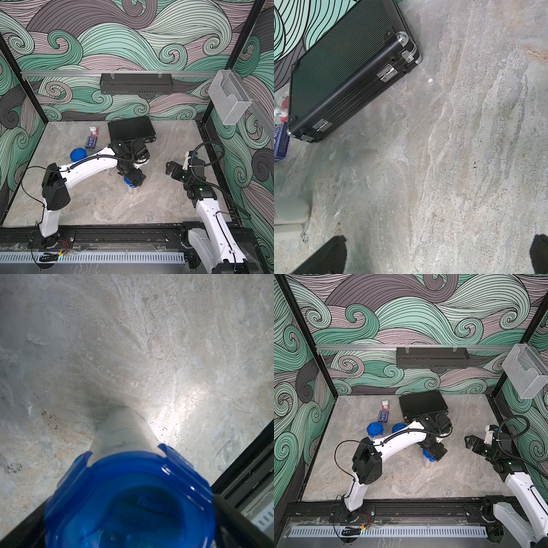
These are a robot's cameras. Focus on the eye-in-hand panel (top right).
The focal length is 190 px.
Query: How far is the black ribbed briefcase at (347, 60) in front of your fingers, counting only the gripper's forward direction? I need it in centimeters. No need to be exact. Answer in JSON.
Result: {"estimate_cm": 32}
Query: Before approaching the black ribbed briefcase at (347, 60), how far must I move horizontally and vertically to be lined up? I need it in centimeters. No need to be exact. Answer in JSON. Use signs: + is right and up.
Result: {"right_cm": -17, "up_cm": 5}
